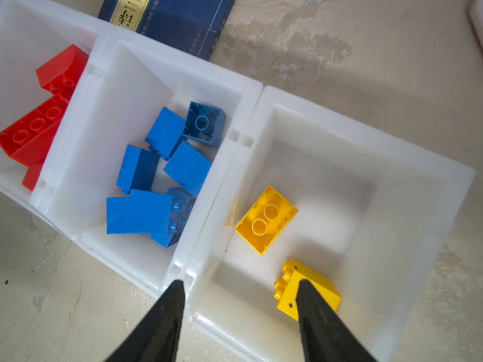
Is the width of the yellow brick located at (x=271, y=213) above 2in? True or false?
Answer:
False
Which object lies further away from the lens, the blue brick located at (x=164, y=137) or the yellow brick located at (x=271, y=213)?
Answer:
The blue brick
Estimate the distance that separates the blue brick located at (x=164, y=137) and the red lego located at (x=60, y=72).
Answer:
4in
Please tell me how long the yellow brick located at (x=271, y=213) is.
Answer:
2in
